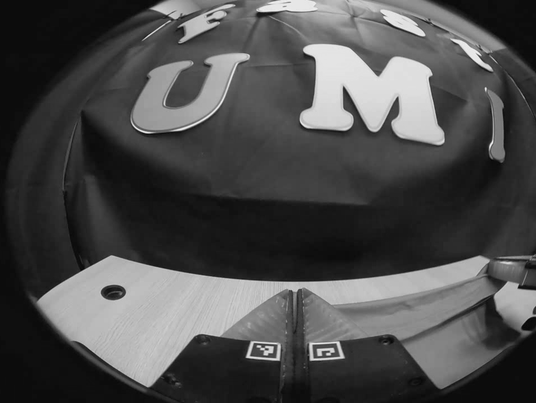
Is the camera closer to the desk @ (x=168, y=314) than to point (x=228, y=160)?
Yes.
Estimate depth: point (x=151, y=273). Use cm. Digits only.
29
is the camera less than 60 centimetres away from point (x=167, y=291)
Yes.
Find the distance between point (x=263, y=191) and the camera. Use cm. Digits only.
32
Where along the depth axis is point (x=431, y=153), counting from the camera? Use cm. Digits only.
27
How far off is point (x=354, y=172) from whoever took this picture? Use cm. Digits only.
31
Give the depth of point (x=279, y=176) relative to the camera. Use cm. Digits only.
32
